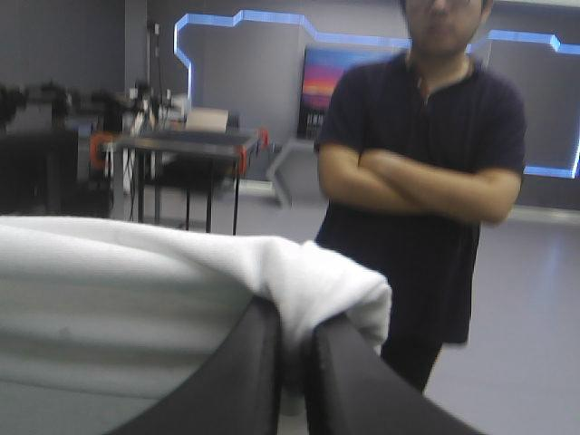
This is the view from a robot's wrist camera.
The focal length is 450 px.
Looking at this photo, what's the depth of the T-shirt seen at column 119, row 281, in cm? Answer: Roughly 12.7 cm.
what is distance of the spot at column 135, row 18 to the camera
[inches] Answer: I'd say 175.3 in.
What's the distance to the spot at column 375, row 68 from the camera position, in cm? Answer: The spot at column 375, row 68 sits about 90.1 cm away.
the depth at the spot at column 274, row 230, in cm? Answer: Its depth is about 386.6 cm.
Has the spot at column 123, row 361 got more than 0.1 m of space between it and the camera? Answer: Yes.
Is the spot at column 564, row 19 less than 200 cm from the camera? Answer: No.
